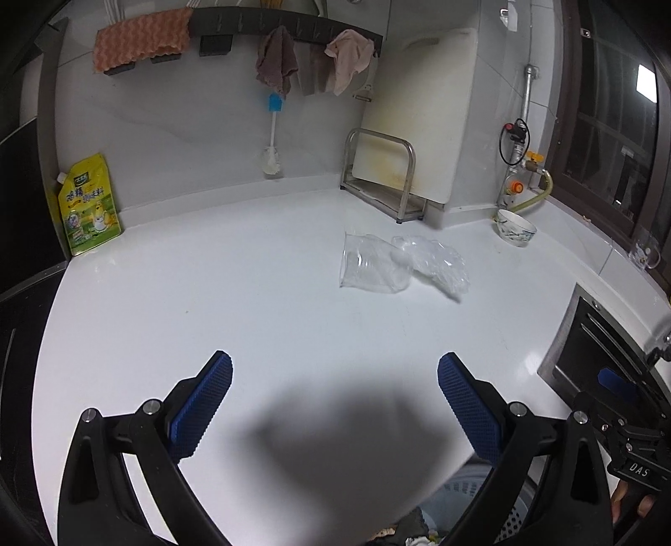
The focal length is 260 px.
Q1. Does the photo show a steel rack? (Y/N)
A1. Y

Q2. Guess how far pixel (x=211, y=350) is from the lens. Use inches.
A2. 9.0

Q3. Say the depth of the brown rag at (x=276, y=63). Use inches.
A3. 12.3

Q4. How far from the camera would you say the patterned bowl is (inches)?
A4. 19.3

